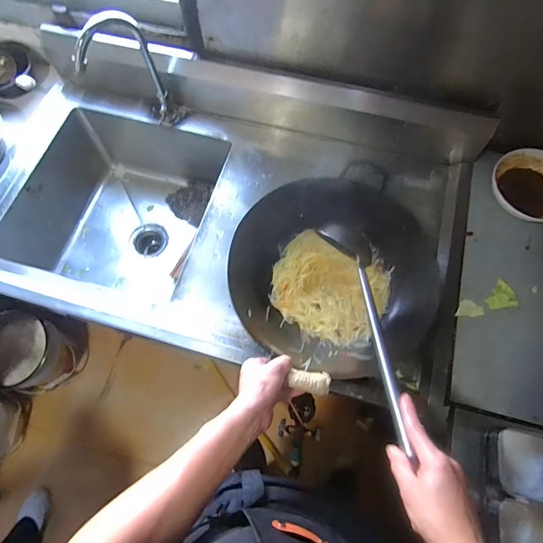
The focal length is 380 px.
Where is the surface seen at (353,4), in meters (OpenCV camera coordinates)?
(0.169, -0.553, 0.776)

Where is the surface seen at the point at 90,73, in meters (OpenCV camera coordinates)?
(-0.488, -0.532, 1.010)

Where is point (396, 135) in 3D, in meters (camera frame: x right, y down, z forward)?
(0.296, -0.322, 0.891)

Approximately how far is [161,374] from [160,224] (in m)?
0.834

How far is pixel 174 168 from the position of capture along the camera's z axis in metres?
1.229

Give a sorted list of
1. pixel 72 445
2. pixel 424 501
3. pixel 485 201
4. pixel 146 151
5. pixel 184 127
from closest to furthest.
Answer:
pixel 424 501, pixel 485 201, pixel 184 127, pixel 146 151, pixel 72 445

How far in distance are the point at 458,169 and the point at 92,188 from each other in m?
1.091

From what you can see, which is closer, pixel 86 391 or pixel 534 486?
pixel 534 486

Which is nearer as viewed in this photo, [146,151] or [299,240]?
[299,240]

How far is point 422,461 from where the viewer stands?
43.4 centimetres

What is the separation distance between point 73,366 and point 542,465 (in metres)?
1.633

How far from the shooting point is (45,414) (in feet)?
5.136

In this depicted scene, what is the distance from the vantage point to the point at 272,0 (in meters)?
0.726

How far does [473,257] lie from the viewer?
32.49 inches

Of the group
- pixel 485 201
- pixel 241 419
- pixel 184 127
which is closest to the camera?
pixel 241 419

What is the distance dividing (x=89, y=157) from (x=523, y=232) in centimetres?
121.7

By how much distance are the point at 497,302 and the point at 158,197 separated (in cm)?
97.1

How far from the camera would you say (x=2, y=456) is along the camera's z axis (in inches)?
58.49

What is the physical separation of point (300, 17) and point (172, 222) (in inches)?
25.80

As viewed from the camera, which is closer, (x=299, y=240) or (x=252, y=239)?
(x=252, y=239)

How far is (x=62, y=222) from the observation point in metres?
1.204

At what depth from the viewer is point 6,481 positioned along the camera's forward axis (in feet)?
4.847

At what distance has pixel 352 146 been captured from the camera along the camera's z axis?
949mm
